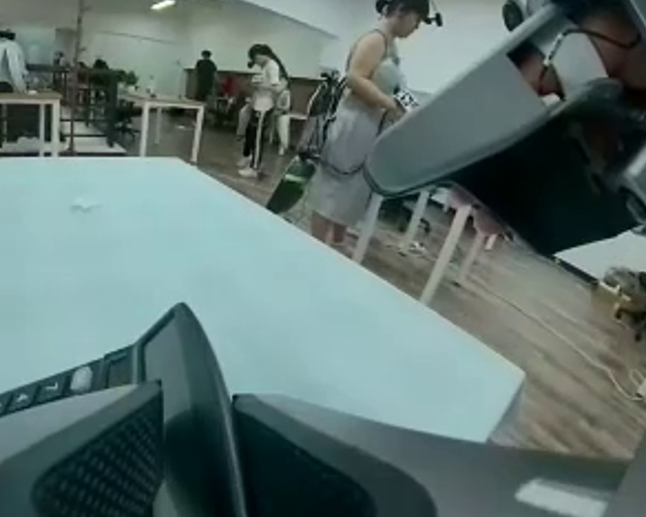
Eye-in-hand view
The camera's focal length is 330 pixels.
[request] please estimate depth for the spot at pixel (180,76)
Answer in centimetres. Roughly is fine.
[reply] 519 centimetres
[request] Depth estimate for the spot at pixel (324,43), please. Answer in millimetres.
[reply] 5169 millimetres
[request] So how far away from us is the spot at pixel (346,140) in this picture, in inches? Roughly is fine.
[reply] 66 inches
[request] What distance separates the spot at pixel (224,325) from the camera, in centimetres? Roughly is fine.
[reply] 27 centimetres
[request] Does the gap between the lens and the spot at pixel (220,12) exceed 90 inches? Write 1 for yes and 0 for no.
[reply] 1
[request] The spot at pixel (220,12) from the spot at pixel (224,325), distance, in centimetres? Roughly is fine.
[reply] 663 centimetres
